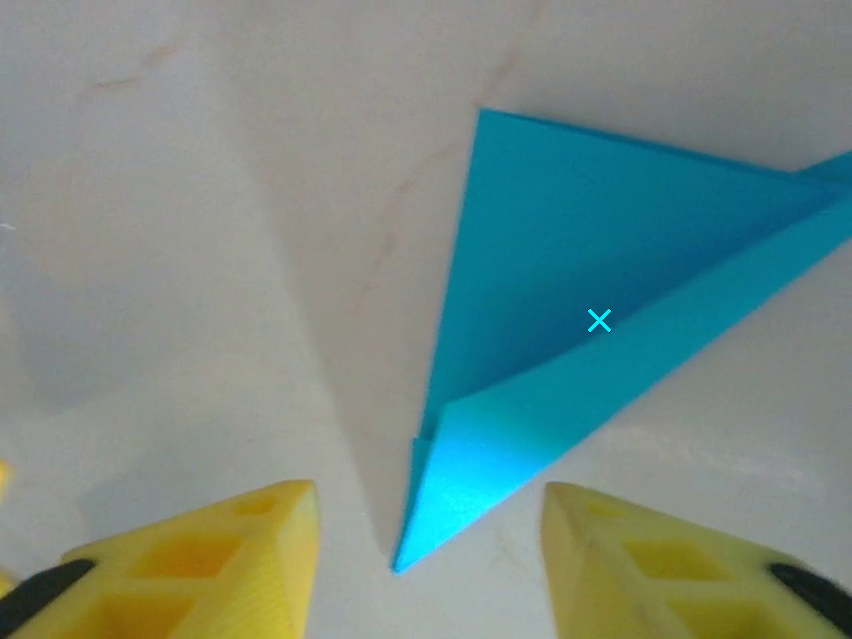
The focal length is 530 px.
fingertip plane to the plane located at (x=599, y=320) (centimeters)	6.1
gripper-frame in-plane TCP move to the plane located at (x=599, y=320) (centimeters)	4.7 to the right and 0.7 up
